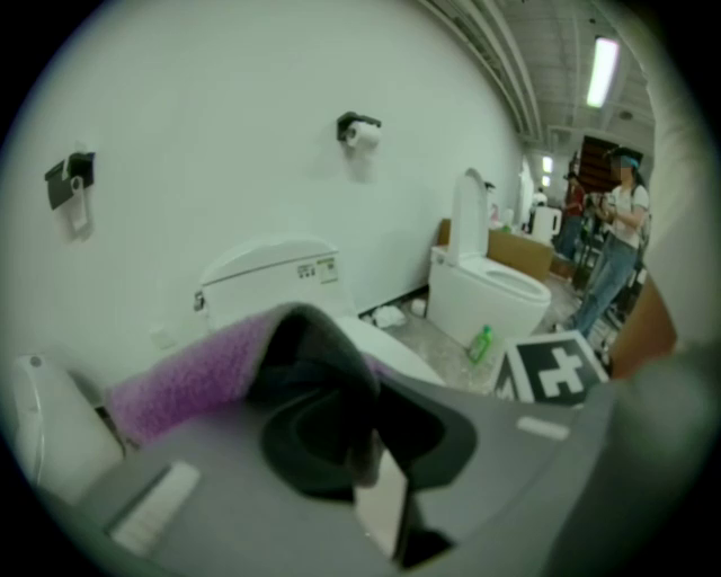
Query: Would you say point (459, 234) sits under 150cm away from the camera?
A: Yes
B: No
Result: A
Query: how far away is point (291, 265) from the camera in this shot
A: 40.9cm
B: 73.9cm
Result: A
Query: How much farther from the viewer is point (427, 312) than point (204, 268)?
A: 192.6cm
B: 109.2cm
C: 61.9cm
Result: C
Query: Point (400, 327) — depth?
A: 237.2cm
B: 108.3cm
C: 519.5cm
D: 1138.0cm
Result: B
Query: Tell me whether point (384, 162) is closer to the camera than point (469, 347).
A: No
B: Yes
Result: B
